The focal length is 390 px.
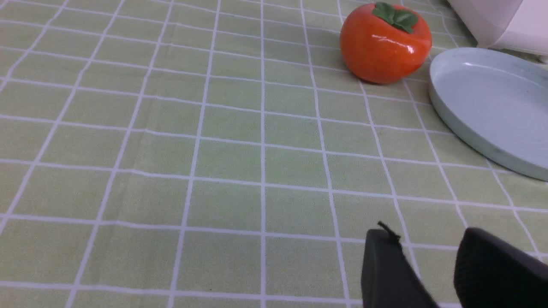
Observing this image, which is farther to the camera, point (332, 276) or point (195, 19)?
point (195, 19)

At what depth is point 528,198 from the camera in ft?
0.973

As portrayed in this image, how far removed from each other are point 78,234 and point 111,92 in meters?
0.124

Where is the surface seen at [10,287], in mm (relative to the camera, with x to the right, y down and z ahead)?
(-125, 61, 182)

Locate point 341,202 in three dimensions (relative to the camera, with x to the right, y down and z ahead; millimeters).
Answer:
(44, 29, 258)

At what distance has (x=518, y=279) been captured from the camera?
0.294 feet

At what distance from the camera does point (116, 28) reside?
13.81 inches

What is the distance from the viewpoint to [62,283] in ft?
0.618

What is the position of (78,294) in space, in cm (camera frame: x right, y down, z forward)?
(-9.5, 6.5, 18.6)

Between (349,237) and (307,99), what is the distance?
136 millimetres

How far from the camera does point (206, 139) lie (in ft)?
0.901

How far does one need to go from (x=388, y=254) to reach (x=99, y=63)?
0.291 m

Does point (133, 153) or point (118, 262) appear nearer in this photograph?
point (118, 262)

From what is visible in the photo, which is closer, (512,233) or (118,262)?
(118,262)

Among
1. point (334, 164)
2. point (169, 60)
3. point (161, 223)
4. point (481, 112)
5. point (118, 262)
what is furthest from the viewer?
point (481, 112)

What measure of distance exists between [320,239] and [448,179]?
125 mm

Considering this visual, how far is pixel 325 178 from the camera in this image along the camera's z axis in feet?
0.889

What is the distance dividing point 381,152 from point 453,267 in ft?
0.635

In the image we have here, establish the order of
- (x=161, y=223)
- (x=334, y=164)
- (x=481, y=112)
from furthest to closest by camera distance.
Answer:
(x=481, y=112), (x=334, y=164), (x=161, y=223)

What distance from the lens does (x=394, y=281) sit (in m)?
0.088

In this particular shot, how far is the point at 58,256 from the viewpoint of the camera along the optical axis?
0.197m

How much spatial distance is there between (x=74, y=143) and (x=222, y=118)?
10.1cm

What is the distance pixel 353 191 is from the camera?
10.52 inches
